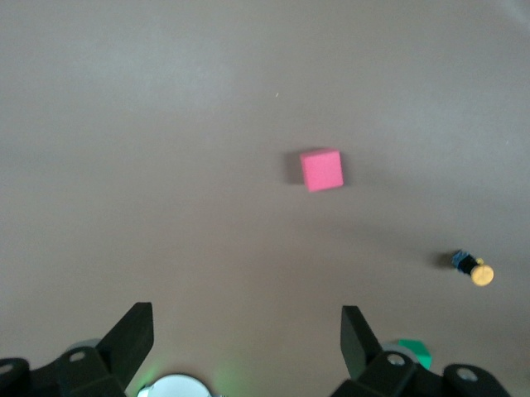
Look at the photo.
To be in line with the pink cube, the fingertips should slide 9.9 centimeters to the right.
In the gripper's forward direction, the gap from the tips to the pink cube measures 38.6 centimeters.
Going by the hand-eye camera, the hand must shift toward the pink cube up.
